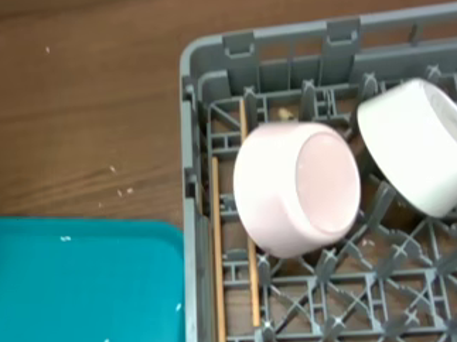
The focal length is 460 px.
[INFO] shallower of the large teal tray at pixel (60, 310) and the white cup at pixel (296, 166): the white cup
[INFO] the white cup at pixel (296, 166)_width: 4.3 inches
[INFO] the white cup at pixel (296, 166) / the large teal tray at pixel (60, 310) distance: 11.1 inches
